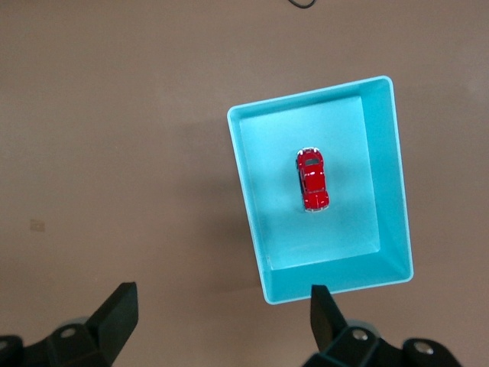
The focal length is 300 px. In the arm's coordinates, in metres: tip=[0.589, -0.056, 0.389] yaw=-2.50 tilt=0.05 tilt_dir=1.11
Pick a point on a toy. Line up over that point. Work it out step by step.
Toy: pixel (309, 162)
Where the gripper would land: (245, 197)
Offset right in the picture ≈ 0.109 m
Offset up in the picture ≈ 0.049 m
Picture right, in the arm's axes = (cos(yaw), sin(yaw)) = (cos(-2.50), sin(-2.50)) = (-0.801, -0.598)
Picture up, in the arm's axes = (-sin(yaw), cos(yaw)) = (0.598, -0.801)
Move = offset right * picture right + offset up * picture up = 0.109 * (-0.801, -0.598) + 0.049 * (0.598, -0.801) = (-0.058, -0.104) m
Target = tip + move = (0.589, -0.056) + (-0.058, -0.104) = (0.531, -0.160) m
Distance to move = sqrt((-0.058)^2 + (-0.104)^2) = 0.119 m
Lined up to begin with (within 0.02 m)? 0.119 >= 0.02, so no
